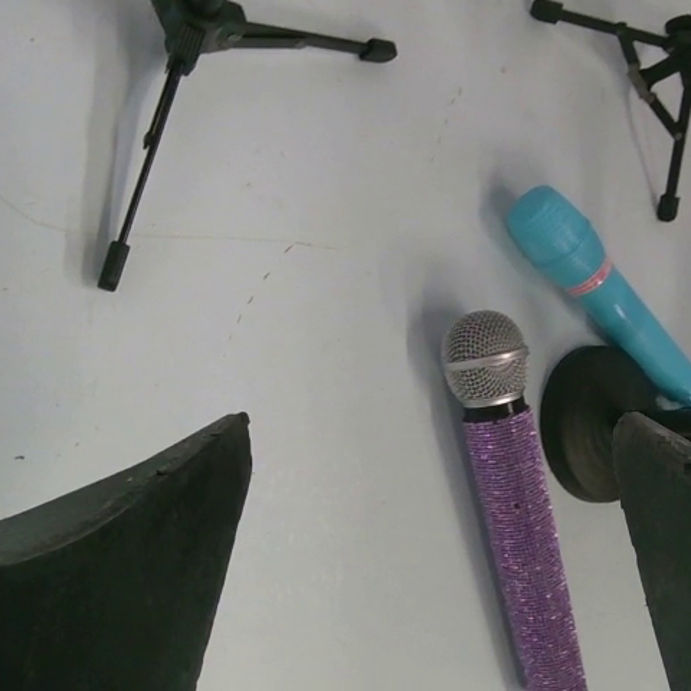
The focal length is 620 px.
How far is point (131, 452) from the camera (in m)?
0.271
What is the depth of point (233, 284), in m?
0.305
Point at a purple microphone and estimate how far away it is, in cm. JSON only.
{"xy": [481, 346], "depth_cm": 33.4}
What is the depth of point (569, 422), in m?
0.406
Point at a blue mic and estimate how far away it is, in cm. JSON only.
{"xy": [553, 233], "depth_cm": 38.4}
